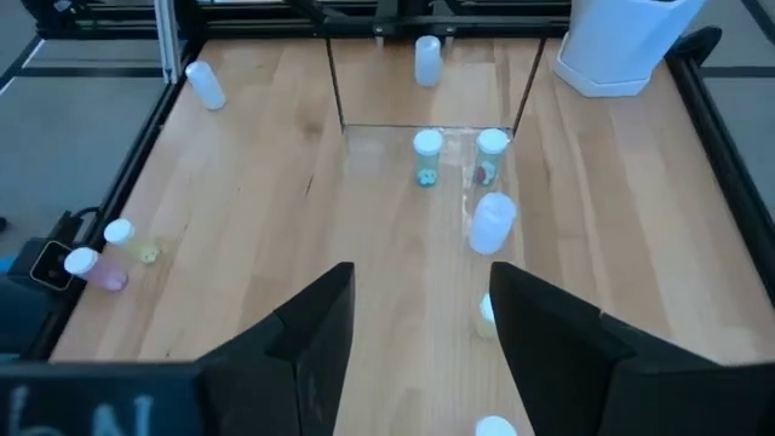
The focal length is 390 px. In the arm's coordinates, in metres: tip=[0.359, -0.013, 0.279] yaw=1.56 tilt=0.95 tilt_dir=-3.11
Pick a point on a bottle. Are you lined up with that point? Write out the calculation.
Bottle: pixel (87, 265)
Where the gripper would land if lowered straight down: (420, 408)
Offset right in the picture ≈ -0.319 m
Offset up in the picture ≈ 0.123 m
Picture right, in the arm's axes = (cos(yaw), sin(yaw)) = (cos(1.56), sin(1.56)) = (0.011, 1.000)
Picture up, in the arm's axes = (-sin(yaw), cos(yaw)) = (-1.000, 0.011)
Move = offset right × picture right + offset up × picture up = -0.319 × (0.011, 1.000) + 0.123 × (-1.000, 0.011) = (-0.127, -0.318) m
New position = tip + move = (0.359, -0.013) + (-0.127, -0.318) = (0.232, -0.331) m
Distance to move = √((-0.127)² + (-0.318)²) = 0.342 m
Lined up (within 0.02 m)? 0.342 ≥ 0.02, so no
